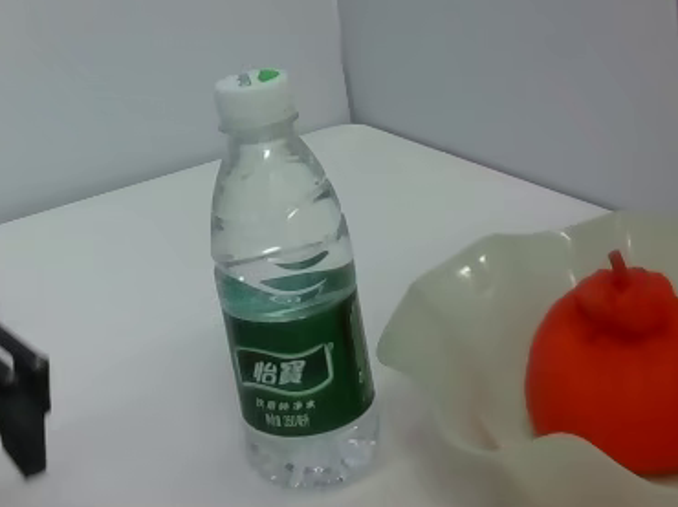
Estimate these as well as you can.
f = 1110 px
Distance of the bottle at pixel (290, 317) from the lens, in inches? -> 17.7 in.
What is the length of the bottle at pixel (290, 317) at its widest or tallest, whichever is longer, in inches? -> 7.1 in.
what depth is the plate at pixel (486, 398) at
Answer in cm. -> 49.6 cm.
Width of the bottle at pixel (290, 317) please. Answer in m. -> 0.058 m.
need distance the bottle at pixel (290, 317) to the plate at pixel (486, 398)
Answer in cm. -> 11.0 cm.
